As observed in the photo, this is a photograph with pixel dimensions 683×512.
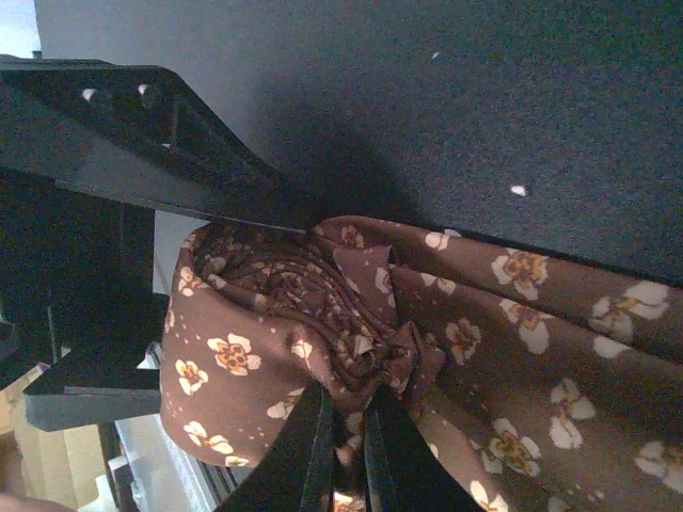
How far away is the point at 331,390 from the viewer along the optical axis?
83mm

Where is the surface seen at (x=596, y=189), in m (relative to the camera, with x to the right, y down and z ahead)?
(0.040, -0.011, 0.064)

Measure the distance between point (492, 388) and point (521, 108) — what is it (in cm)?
5.2

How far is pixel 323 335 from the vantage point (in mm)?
90

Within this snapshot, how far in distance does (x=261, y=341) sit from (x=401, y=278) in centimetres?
3.4

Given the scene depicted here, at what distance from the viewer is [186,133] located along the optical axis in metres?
0.125

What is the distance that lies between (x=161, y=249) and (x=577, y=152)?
24.7 centimetres

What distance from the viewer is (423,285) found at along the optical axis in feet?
0.293

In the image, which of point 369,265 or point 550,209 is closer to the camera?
point 550,209

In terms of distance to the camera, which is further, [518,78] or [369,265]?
[369,265]

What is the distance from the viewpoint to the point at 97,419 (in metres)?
0.136

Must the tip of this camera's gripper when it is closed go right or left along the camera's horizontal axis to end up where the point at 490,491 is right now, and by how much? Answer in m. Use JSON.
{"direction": "right", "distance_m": 0.030}

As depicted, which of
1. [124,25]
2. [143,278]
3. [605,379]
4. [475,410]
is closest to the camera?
[605,379]

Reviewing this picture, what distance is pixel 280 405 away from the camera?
0.094 m

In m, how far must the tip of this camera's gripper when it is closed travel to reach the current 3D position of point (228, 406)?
0.028

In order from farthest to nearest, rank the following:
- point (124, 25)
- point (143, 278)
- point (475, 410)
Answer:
1. point (124, 25)
2. point (143, 278)
3. point (475, 410)

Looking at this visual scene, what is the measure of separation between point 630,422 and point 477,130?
2.14 inches

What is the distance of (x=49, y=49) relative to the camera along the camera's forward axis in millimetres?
461

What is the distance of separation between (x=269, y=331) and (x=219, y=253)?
0.102 feet

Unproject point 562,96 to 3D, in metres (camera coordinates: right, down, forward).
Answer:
(0.036, -0.025, 0.065)

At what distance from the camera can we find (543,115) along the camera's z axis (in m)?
0.068

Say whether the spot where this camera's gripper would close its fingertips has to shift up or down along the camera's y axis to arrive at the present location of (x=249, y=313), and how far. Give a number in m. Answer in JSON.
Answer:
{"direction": "up", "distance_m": 0.021}

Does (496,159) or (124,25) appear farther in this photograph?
(124,25)

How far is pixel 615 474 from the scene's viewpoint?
66 mm

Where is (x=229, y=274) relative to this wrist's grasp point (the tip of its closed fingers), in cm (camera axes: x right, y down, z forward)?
(-3.0, -2.9, 0.9)

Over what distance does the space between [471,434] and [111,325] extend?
0.131 metres

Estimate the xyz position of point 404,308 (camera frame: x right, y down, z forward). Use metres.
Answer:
(0.015, 0.012, 0.096)
